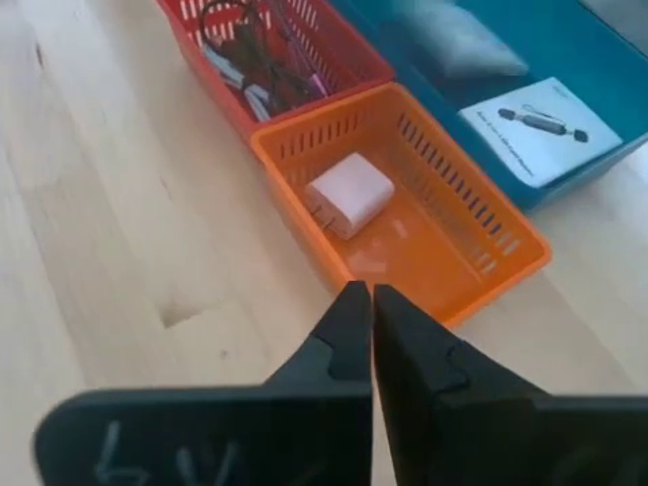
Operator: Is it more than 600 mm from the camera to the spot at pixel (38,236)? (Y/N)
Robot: N
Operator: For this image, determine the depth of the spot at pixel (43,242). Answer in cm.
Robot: 26.9
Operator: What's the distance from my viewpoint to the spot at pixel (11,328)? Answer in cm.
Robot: 24.2
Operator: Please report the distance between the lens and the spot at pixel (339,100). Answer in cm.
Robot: 28.4
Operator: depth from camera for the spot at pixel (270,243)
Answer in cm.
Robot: 28.8
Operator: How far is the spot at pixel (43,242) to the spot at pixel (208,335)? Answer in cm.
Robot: 11.8
